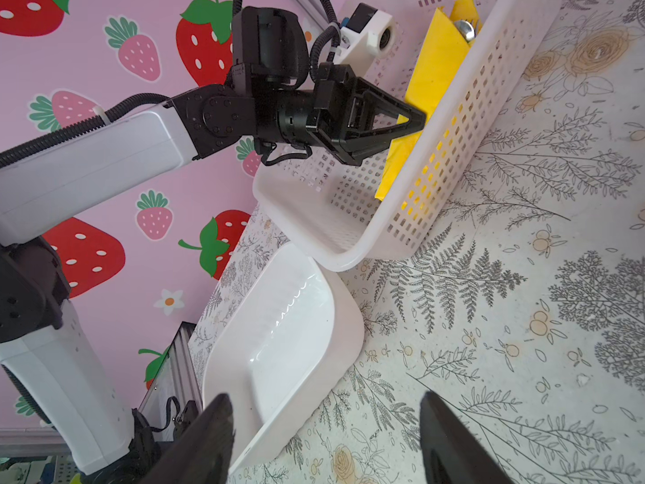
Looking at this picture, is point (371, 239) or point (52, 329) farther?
point (52, 329)

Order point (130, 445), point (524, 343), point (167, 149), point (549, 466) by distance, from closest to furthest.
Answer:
point (549, 466) → point (524, 343) → point (167, 149) → point (130, 445)

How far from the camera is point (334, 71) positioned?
0.289 meters

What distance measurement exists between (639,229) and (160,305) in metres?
0.769

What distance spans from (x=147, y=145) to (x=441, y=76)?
0.282 meters

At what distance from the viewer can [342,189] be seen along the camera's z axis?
43.5 centimetres

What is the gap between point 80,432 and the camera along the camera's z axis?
0.341m

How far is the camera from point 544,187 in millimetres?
246

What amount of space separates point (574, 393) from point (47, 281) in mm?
437

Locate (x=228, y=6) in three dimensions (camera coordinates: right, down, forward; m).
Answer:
(-0.180, -0.425, 0.577)

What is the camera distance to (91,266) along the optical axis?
594 mm

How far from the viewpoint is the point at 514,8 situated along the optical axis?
0.710ft

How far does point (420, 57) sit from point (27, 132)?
60.8 cm

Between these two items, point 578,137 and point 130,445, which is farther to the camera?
point 130,445

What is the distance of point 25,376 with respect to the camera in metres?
0.291

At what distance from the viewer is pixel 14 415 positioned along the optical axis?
23.85 inches

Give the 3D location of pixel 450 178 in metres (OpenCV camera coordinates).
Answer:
(0.121, -0.056, 0.283)

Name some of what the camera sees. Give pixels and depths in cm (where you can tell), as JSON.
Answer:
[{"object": "utensils", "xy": [465, 26], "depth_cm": 28.1}, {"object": "white mesh basket", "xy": [408, 223]}]
